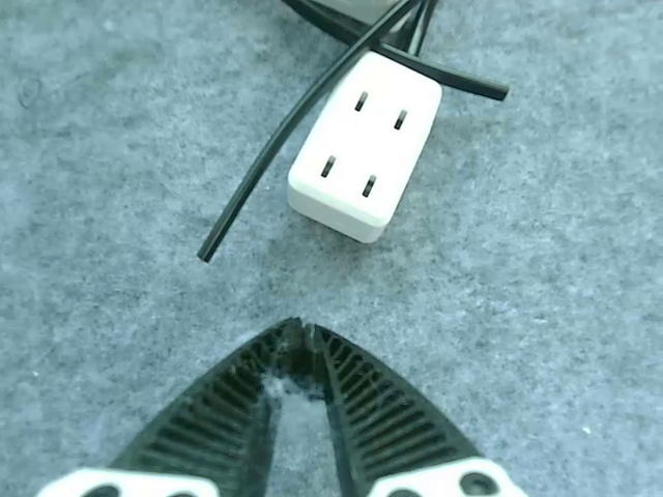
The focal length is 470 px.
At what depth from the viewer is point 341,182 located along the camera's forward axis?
0.127 meters

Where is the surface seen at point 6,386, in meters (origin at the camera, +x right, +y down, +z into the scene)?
(-0.100, 0.040, 0.138)

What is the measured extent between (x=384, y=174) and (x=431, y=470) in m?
0.077

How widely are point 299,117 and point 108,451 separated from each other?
0.111 meters

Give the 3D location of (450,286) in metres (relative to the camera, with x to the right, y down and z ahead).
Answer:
(0.033, 0.011, 0.143)

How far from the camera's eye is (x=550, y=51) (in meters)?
0.159

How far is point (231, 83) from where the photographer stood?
0.519 feet

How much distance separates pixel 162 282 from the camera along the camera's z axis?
5.68 inches

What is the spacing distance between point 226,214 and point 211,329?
38mm

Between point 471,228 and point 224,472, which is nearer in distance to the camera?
point 224,472

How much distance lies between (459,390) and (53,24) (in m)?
0.183

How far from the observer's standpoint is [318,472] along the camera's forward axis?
0.133 m

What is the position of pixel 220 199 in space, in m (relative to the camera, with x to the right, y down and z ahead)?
(-0.040, -0.016, 0.149)

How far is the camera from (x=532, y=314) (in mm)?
141

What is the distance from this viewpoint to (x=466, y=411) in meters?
0.136

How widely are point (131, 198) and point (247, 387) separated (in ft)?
0.271

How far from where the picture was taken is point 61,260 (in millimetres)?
145

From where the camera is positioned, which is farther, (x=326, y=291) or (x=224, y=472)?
(x=326, y=291)

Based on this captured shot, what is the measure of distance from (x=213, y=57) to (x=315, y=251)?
3.00 inches

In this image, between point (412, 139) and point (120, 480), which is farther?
point (412, 139)

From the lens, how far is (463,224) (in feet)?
0.484
